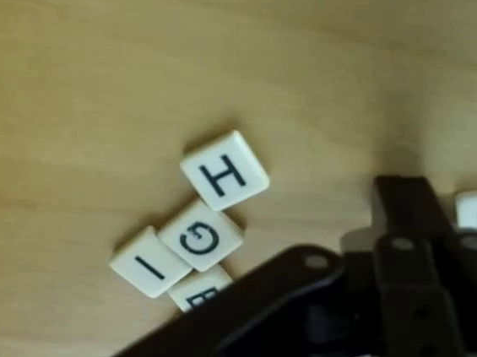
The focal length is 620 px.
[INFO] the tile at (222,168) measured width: 2 cm
